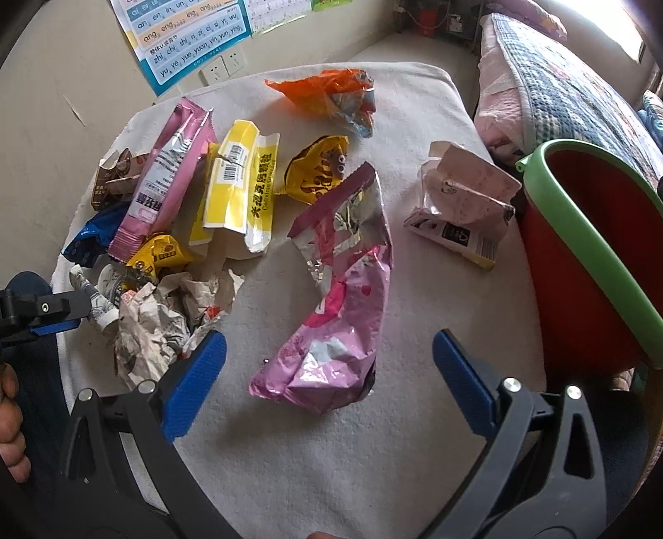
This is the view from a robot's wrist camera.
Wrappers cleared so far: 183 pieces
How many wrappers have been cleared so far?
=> So far, 183 pieces have been cleared.
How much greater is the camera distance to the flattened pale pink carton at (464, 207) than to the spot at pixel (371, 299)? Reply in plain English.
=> 2.3 cm, approximately.
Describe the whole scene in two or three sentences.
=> A white-covered surface holds a scatter of empty-looking wrappers and crumpled paper, mostly gathered on the left, with a large shiny pink wrapper in the middle. A red bin with a green rim stands to the right, and a bed with patterned bedding is behind it. Black gripper parts with blue pads reach in from the bottom, and a calendar-like sheet hangs on the wall at the top left.
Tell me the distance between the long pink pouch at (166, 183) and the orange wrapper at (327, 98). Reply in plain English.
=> Roughly 16.1 cm.
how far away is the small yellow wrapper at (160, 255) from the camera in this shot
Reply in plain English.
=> That's 15.0 cm.
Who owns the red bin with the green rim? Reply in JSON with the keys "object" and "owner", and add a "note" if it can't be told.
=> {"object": "red bin with green rim", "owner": null, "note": "The photo does not show who owns it."}
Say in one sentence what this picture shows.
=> Crumpled wrappers and packaging lie on a white-covered surface, with black and blue gripper parts in the foreground and a bin off to the right.
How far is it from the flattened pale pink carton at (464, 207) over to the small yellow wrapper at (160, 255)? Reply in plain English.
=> Just about 21.2 cm.
